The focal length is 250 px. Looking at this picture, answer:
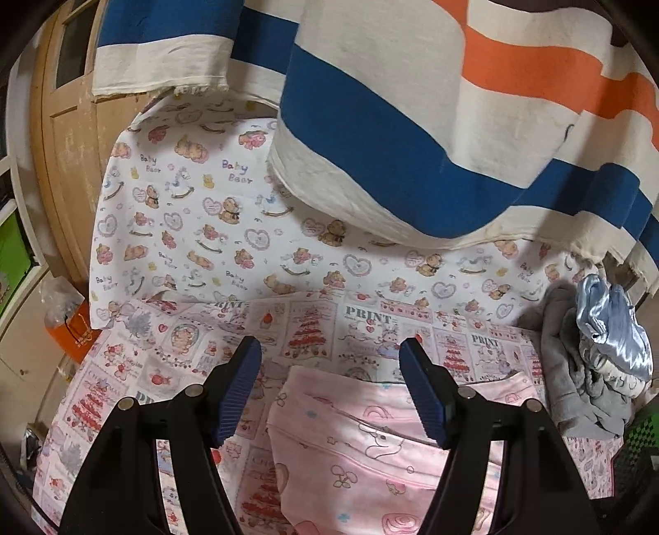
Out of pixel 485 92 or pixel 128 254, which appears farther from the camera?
pixel 128 254

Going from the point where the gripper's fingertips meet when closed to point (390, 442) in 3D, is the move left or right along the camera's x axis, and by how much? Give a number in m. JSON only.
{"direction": "right", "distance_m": 0.052}

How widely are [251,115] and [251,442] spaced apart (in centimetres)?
33.2

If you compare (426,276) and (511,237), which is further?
(426,276)

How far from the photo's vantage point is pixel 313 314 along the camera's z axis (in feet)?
0.863

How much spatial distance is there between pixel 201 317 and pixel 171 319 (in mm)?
38

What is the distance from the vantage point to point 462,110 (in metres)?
0.134

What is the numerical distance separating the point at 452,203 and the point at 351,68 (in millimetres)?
117

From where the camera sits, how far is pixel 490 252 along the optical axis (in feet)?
0.877

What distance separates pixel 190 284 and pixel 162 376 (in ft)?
0.784

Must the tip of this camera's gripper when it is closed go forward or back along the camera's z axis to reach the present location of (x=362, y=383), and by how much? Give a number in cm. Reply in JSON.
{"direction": "forward", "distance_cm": 8.2}

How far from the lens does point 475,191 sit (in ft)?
0.523

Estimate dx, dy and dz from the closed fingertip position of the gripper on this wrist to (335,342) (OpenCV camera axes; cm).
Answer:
(0.7, 3.1, 10.9)

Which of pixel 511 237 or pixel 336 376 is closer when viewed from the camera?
pixel 336 376

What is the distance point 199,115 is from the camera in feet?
0.778

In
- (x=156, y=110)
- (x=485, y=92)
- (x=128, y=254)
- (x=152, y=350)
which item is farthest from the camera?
(x=128, y=254)

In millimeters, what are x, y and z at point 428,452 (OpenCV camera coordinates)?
(88, 156, 169)

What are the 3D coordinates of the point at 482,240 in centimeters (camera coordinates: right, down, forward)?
(17.0, -3.8, 24.0)

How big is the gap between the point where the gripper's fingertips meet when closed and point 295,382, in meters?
0.086

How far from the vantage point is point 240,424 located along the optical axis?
167 mm

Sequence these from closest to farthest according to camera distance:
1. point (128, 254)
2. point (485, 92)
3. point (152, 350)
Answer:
1. point (485, 92)
2. point (152, 350)
3. point (128, 254)

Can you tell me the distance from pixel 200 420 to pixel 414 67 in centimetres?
19.4

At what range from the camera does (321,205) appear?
203 millimetres

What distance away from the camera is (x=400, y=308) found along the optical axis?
0.966ft

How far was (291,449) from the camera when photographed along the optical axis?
0.154 metres

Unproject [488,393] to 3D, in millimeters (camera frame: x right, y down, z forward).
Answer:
(184, 137, 224)

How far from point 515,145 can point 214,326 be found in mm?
316
